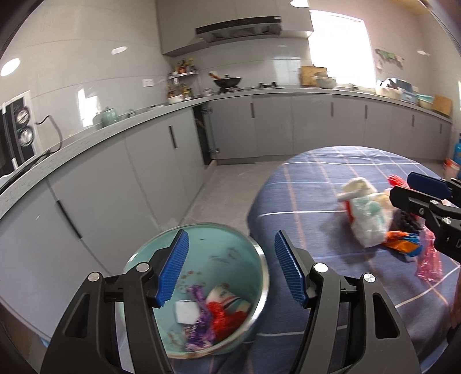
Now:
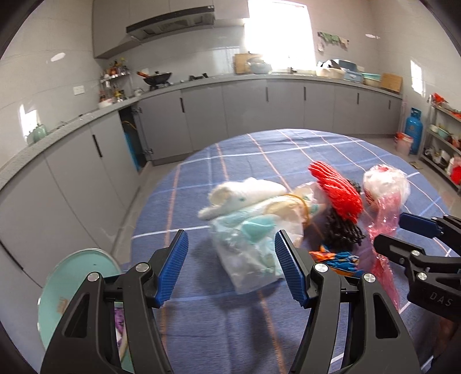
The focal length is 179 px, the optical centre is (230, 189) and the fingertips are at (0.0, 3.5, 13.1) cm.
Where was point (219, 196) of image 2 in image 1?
[355, 185]
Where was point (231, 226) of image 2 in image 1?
[361, 204]
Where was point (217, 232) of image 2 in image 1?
[356, 206]
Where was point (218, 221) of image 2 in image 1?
[354, 201]
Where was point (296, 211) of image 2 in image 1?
[388, 203]
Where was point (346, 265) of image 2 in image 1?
[415, 240]
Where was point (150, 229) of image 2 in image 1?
[278, 209]
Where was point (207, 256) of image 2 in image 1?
[330, 230]
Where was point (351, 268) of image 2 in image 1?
[418, 242]
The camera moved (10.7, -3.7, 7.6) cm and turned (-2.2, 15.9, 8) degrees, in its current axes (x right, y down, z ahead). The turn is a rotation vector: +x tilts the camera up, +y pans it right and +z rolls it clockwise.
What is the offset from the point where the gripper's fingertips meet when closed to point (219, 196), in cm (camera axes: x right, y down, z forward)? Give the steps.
In image 1: (355, 185)
Lens distortion: too large to triangulate
Depth by eye ≈ 14.2 cm
Right of the camera = (x - centre x) * depth / focal length = (219 - 230) * 14.2 / 179 = -0.9 cm
Down from the camera = (y - centre y) * depth / focal length = (196 - 189) * 14.2 / 179 = 0.6 cm
Offset = (right, down, depth) - fingertips = (-0.9, 0.6, 14.2) - (0.0, 3.5, 13.1) = (-0.9, -2.9, 1.1) cm
If I closed now, would that point be between the fingertips? no
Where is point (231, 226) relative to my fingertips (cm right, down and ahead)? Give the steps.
In image 1: (361, 204)
Lens distortion: too large to triangulate
Depth by eye ≈ 13.3 cm
Right of the camera = (x - centre x) * depth / focal length = (231 - 230) * 13.3 / 179 = 0.1 cm
Down from the camera = (y - centre y) * depth / focal length = (226 - 189) * 13.3 / 179 = 2.7 cm
Offset = (right, down, depth) - fingertips = (0.1, 2.7, 13.3) - (0.0, 3.5, 13.1) = (0.1, -0.8, 0.2) cm
If I closed now, would that point be between the fingertips? yes
